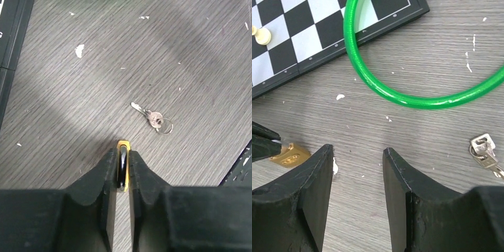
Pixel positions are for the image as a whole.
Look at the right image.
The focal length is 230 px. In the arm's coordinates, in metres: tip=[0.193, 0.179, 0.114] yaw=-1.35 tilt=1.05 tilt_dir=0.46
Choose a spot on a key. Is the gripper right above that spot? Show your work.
Key: at (485, 151)
Going straight down, the gripper lands at: (395, 153)
Gap right in the picture: about 0.086 m
Gap up in the picture: about 0.001 m
Picture right, in the arm's axes = (cos(yaw), sin(yaw)) = (cos(-1.35), sin(-1.35)) = (0.219, -0.976)
Picture up, in the arm's axes = (-sin(yaw), cos(yaw)) = (0.976, 0.219)
Move = gap right * picture right + gap up * picture up = 0.086 * (0.219, -0.976) + 0.001 * (0.976, 0.219) = (0.020, -0.084) m
New position = tip + move = (0.193, 0.179) + (0.020, -0.084) = (0.213, 0.095) m
Length of the move = sqrt(0.020^2 + (-0.084)^2) = 0.086 m
Lined up (within 0.02 m)? 0.086 >= 0.02, so no
